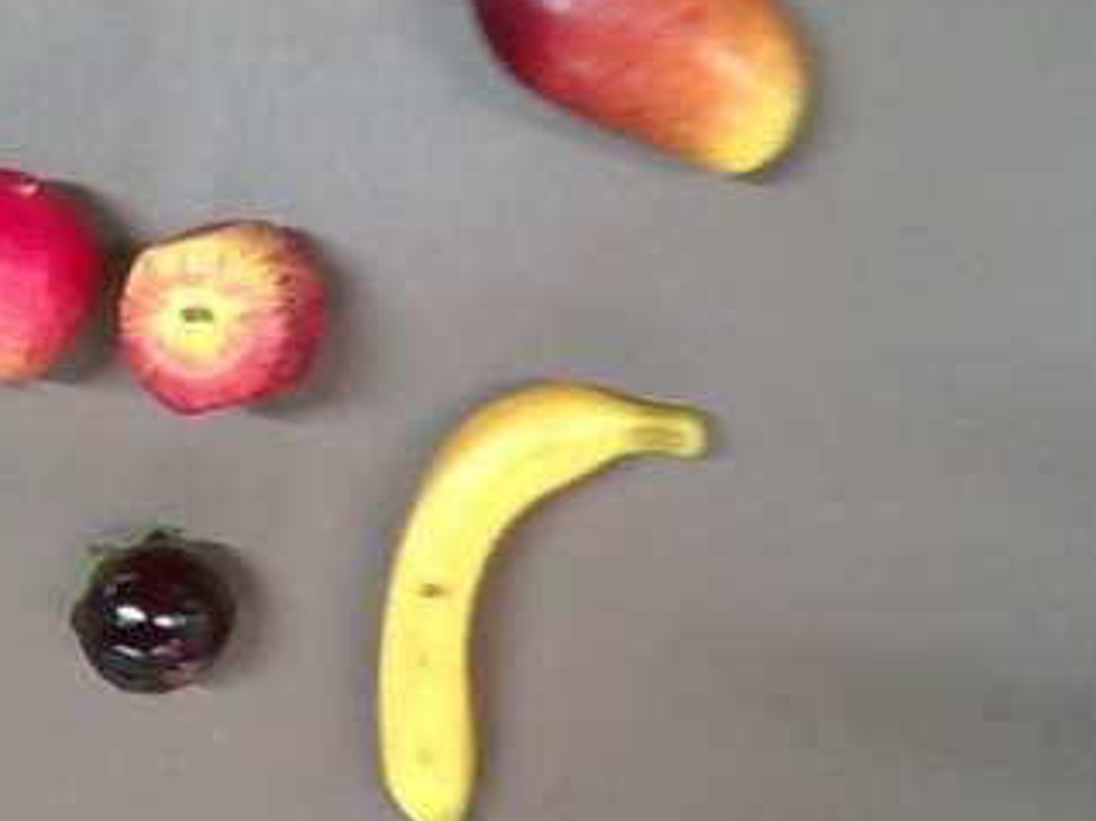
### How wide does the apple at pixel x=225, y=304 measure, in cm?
I'd estimate 7.3 centimeters.

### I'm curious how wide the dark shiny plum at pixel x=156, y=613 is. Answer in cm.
About 5.9 centimeters across.

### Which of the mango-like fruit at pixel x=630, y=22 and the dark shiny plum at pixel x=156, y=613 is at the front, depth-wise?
The mango-like fruit is closer to the camera.

